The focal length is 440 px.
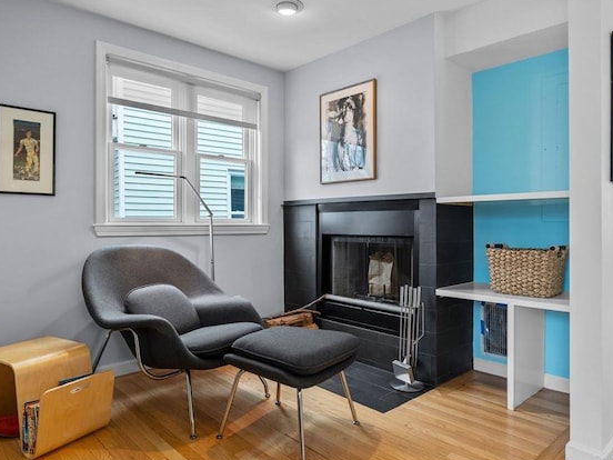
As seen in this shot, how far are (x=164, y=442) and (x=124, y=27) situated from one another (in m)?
2.68

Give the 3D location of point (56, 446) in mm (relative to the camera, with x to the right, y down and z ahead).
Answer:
(-1166, 1007, 2115)

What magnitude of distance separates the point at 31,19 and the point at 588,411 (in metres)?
3.67

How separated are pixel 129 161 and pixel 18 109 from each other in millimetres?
718

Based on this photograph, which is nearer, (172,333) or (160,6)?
(172,333)

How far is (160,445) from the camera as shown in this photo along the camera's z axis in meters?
2.17

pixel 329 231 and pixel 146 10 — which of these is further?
pixel 329 231

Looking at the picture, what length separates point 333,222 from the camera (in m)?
3.62

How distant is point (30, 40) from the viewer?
275 cm

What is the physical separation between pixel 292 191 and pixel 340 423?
2.17m

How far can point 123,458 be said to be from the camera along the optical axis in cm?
205

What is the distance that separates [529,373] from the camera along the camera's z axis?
2.66m

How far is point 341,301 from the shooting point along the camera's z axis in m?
3.62

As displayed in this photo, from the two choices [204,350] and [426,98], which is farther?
[426,98]

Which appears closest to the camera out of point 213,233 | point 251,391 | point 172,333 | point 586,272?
point 586,272

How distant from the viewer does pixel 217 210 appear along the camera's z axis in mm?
3650

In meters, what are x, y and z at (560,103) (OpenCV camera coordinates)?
(1.61, -0.80, 2.74)

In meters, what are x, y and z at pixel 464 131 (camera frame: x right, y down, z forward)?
(1.14, -0.71, 3.13)

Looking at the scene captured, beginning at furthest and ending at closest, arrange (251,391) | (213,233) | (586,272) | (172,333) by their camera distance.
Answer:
(213,233) → (251,391) → (172,333) → (586,272)

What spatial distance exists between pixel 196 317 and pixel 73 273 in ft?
2.94

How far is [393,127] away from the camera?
3136 millimetres

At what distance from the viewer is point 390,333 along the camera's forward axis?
3.18 metres

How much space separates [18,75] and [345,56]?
222 centimetres
